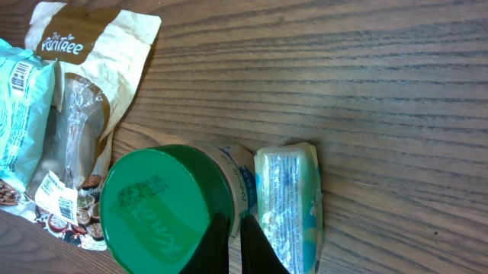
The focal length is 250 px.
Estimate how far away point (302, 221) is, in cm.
12.0
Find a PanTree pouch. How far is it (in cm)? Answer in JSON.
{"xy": [97, 40], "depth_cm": 20.9}
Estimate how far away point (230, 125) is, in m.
0.19
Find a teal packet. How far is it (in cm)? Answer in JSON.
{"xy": [26, 74], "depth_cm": 21.1}
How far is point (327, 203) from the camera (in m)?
0.16
